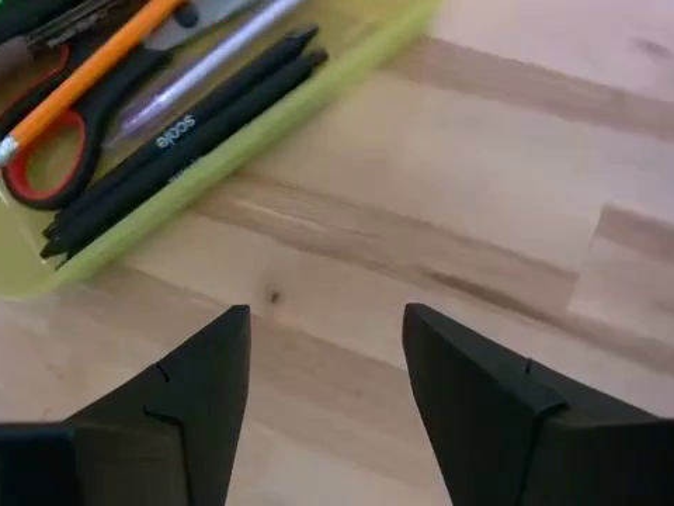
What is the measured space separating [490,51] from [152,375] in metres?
0.183

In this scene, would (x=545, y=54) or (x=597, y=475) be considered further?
(x=545, y=54)

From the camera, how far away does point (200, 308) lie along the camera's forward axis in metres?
0.195

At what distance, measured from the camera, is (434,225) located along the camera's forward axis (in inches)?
7.51

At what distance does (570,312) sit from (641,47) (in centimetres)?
10.7

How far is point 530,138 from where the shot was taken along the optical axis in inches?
7.46

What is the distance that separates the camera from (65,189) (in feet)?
0.610

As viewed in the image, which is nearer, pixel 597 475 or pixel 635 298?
pixel 597 475

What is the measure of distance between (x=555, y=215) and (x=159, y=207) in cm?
16.1

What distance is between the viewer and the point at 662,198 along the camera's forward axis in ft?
0.614

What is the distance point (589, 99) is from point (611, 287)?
0.075 metres

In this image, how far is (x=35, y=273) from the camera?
0.198m

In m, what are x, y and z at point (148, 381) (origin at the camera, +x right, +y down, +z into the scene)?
(-0.028, 0.019, 0.064)

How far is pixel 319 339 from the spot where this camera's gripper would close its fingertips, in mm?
85

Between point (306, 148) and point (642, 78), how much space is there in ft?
0.439

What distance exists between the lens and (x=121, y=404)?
5.8 centimetres

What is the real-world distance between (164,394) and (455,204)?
0.502 ft

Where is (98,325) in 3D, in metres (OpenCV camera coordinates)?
(-0.108, 0.033, 0.197)

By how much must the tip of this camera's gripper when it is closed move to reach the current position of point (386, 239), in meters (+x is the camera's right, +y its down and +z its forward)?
(0.020, -0.024, 0.082)

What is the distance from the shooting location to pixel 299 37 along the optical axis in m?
0.184

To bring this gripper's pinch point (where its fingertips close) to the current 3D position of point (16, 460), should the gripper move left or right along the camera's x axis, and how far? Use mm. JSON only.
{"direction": "left", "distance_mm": 23}

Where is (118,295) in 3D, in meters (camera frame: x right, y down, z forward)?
(-0.098, 0.019, 0.197)

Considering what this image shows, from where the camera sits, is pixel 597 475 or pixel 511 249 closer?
pixel 597 475

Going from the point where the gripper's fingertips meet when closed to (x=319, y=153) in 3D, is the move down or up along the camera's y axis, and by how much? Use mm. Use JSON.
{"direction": "up", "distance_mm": 60}

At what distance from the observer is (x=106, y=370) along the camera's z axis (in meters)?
0.197
